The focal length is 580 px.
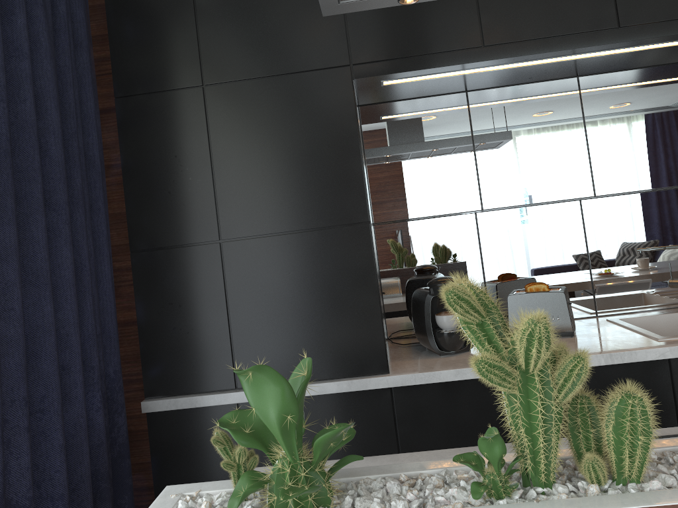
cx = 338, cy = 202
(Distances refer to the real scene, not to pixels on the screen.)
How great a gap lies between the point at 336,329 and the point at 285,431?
148cm

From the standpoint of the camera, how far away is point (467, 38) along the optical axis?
2.19 metres

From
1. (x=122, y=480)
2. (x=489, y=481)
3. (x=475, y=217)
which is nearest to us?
(x=489, y=481)

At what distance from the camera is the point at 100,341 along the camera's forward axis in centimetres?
203

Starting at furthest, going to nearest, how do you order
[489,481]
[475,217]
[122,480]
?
[475,217], [122,480], [489,481]

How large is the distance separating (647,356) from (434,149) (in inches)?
46.5

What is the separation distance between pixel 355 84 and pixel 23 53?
1.14m

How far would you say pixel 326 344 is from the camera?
2.17 meters

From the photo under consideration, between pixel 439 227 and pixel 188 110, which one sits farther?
pixel 439 227

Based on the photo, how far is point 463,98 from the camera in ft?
8.71

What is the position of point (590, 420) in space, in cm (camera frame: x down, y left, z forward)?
(26, -30, 71)

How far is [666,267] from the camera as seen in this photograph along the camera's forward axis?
275 centimetres

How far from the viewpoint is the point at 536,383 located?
0.69 meters

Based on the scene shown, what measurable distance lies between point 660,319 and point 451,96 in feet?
4.47

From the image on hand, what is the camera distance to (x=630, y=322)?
261cm

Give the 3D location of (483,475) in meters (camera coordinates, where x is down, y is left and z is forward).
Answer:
(0.33, -0.17, 0.70)

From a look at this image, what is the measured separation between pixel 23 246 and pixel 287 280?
89 centimetres

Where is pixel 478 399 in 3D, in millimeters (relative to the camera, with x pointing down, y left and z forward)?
(717, -506, 2123)

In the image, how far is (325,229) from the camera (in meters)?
2.20

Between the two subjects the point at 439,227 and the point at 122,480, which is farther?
the point at 439,227

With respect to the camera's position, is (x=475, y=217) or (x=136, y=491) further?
(x=475, y=217)

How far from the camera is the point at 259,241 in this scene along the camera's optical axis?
2207 mm

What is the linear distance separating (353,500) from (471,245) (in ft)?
7.16
